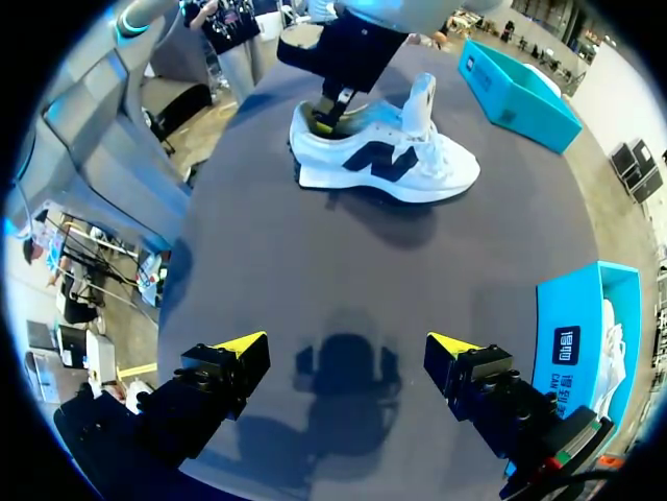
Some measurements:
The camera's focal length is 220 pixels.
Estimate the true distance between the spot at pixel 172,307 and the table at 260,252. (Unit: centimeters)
approximately 19.3 cm
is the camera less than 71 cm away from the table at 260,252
yes
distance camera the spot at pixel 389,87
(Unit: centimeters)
approximately 42.5 cm
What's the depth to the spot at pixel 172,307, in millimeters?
approximately 274 mm
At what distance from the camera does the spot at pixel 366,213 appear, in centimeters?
approximately 31.4 cm
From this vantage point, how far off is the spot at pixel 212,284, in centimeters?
approximately 28.6 cm
